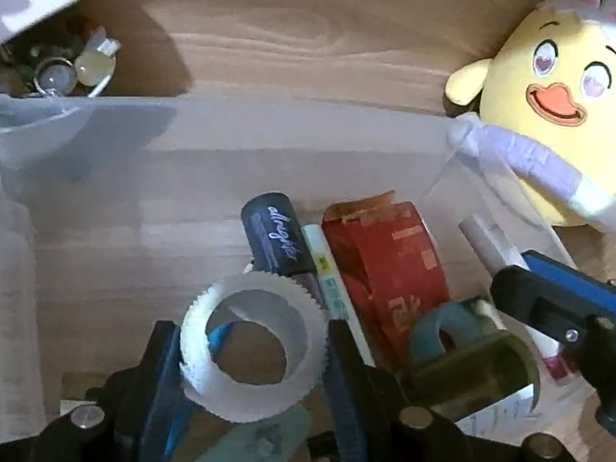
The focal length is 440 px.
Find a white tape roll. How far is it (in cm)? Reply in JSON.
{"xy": [259, 297], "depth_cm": 11.8}
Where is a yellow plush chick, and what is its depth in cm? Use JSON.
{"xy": [571, 86], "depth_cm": 23.9}
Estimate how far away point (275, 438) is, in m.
0.151
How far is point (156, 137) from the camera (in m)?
0.177
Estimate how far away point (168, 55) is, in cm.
27.6
